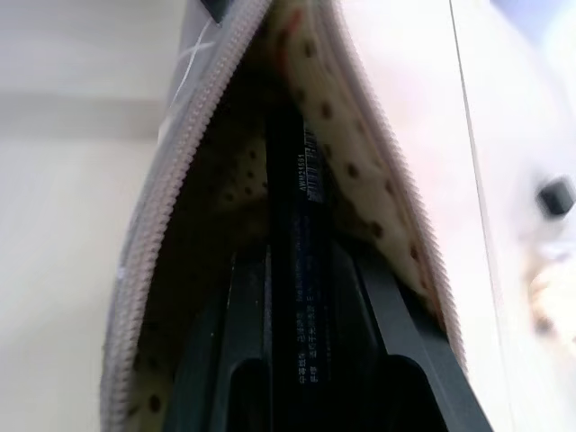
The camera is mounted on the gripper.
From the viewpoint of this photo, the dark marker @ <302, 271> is 8 cm away.
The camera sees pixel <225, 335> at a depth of 6 cm.
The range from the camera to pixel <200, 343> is 6 cm.
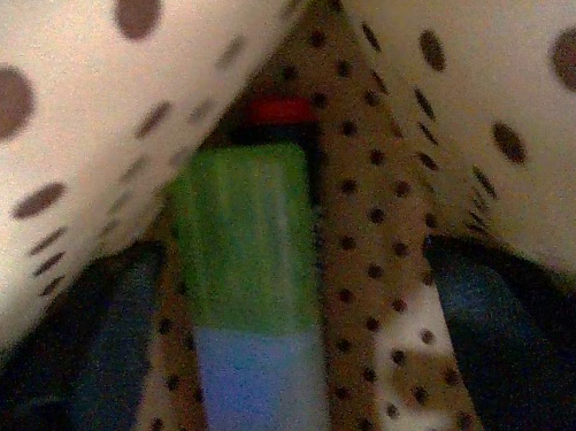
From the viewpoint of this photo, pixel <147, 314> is 9 cm away.
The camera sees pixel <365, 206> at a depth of 12 cm.
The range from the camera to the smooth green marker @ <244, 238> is 10 cm.
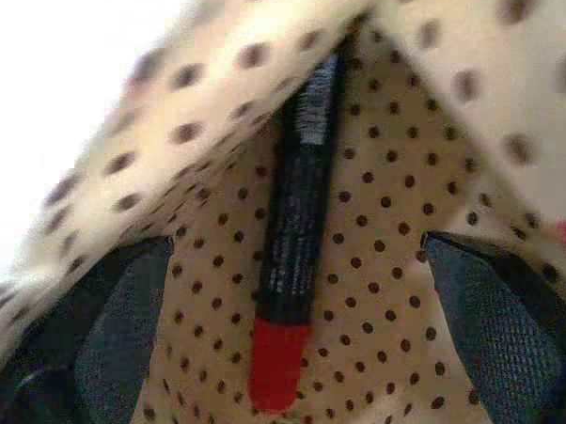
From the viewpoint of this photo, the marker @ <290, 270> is 13 cm away.
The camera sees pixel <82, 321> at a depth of 6 cm.
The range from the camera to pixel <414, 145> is 13 cm.
